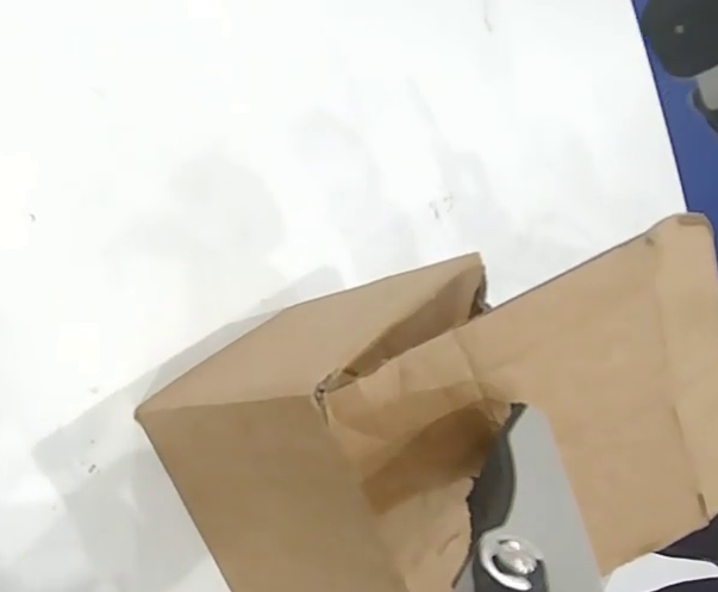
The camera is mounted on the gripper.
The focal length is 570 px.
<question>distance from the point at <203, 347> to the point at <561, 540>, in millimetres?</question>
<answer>128</answer>
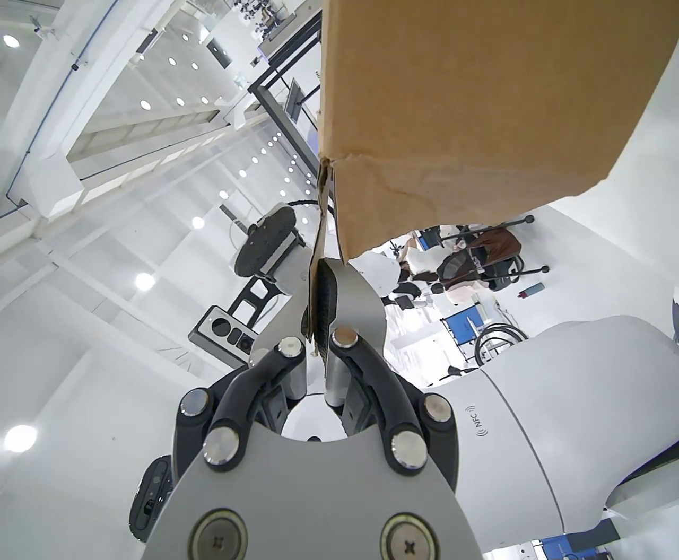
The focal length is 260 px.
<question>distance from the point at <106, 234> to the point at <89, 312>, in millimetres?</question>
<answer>1092</answer>
